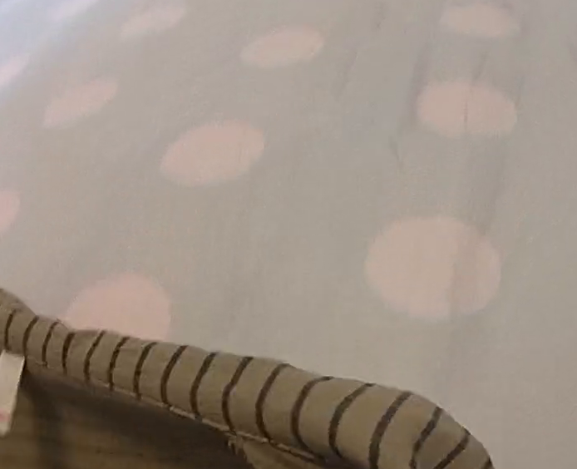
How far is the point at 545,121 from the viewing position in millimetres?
394

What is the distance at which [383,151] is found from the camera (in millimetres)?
393

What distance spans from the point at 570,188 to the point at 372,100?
0.159m

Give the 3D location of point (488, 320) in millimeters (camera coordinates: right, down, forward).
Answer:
(98, 42, 289)

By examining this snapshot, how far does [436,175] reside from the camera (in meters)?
0.370

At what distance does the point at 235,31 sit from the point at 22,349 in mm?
432

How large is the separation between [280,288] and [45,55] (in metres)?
0.448

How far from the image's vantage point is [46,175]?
0.445 m

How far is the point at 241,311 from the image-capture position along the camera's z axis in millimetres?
320

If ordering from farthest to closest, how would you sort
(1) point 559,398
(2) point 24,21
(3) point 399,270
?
(2) point 24,21 > (3) point 399,270 > (1) point 559,398

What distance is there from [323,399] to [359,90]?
0.346 metres

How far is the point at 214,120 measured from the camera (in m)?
0.450

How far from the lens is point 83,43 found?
0.607 metres

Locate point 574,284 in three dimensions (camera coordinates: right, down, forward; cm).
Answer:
(14.8, 2.4, 29.4)

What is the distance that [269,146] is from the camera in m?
0.416

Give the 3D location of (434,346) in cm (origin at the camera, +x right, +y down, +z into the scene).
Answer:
(6.9, 5.3, 28.4)

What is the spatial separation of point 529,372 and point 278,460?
0.166m

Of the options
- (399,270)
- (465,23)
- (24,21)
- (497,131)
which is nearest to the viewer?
(399,270)

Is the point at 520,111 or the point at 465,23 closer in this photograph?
the point at 520,111

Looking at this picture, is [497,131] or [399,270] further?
[497,131]

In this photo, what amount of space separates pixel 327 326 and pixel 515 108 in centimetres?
22.0

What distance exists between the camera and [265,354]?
29.8 cm

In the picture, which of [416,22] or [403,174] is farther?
[416,22]
